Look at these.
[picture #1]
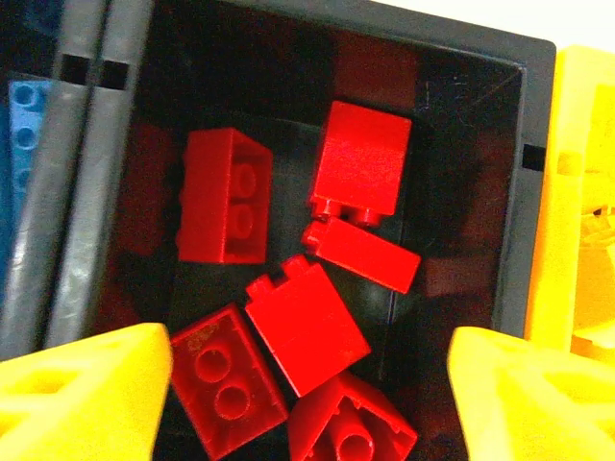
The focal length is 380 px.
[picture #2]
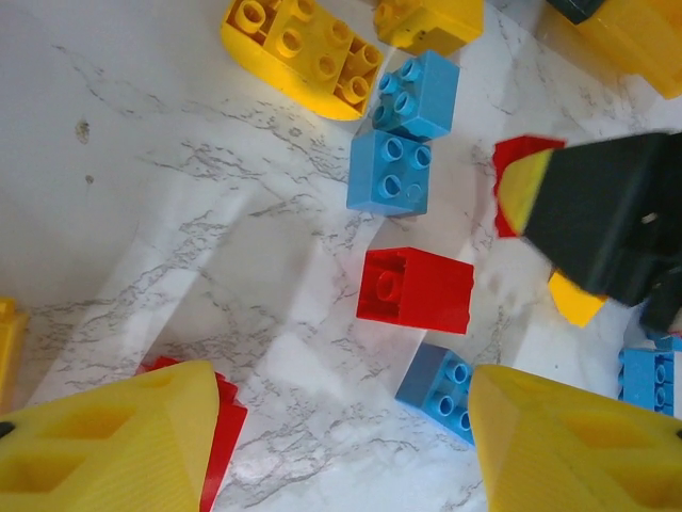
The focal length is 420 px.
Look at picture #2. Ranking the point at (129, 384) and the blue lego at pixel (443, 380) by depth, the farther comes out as the blue lego at pixel (443, 380).
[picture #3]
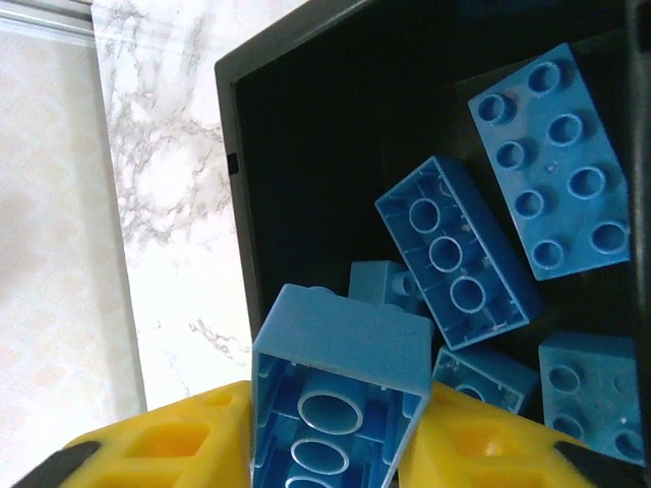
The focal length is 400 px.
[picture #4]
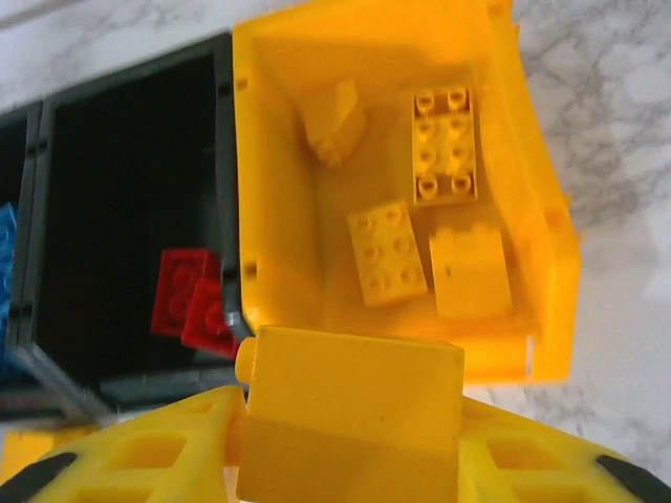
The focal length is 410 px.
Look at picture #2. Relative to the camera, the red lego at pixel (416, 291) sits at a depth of 16.9 cm.
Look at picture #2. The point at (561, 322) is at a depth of 27.1 cm.
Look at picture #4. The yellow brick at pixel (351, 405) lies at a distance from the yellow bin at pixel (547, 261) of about 10.1 cm.
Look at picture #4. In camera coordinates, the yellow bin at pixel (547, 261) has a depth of 14.1 cm.
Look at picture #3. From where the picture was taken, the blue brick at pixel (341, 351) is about 6.9 cm away.
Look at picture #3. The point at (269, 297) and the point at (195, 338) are 24.5 cm apart.
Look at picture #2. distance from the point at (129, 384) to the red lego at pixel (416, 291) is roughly 11.5 cm
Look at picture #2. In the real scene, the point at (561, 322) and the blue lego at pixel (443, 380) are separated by 12.7 cm, point to point.
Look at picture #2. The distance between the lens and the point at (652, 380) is 28.3 cm.
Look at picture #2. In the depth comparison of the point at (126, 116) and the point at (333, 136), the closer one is the point at (126, 116).
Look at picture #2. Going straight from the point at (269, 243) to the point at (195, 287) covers 3.4 cm.
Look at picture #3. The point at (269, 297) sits 13.8 cm from the camera.
